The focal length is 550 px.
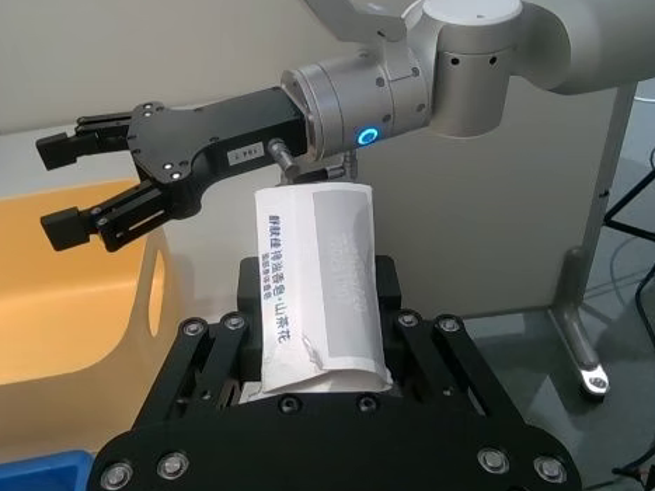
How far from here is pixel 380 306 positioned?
0.162 m

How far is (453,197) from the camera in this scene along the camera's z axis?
1108 mm

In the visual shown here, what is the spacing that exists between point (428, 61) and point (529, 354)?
1261 millimetres

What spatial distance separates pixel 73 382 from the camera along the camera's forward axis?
336 millimetres

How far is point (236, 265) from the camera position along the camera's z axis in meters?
0.571

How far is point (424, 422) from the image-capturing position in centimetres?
11.6

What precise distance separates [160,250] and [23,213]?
14.1 centimetres

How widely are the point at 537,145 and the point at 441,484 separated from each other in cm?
103.7

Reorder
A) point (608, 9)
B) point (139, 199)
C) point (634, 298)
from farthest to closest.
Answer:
point (634, 298) > point (608, 9) > point (139, 199)

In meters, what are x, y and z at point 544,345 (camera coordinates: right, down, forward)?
(0.555, 0.255, 1.456)

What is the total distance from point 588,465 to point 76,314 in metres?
1.121

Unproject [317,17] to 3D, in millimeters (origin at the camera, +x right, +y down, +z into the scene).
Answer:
(-5, -121, 287)

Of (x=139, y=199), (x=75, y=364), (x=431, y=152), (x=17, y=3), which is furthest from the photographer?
(x=431, y=152)

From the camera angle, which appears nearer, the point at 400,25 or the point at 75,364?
the point at 400,25

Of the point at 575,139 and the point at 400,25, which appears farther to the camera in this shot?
the point at 575,139

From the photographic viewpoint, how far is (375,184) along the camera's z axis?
105.4cm

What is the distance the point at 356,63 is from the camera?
12.48 inches

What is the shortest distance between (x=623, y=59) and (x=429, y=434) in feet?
1.122

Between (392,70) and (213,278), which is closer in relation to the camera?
(392,70)

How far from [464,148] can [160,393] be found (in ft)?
3.148

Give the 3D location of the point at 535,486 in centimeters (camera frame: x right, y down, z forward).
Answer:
(3.7, 4.3, 10.3)

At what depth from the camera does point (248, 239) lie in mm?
604

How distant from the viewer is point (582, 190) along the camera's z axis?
3.760 feet
